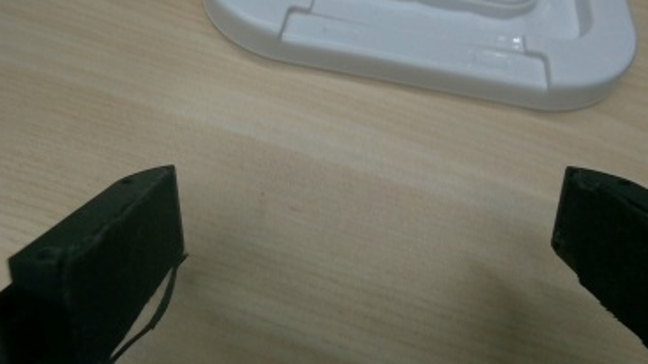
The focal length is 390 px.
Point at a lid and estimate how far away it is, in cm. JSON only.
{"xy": [419, 11], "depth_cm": 15.0}
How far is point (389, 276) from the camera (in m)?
0.10
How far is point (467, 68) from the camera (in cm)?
13.1
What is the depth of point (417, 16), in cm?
14.8
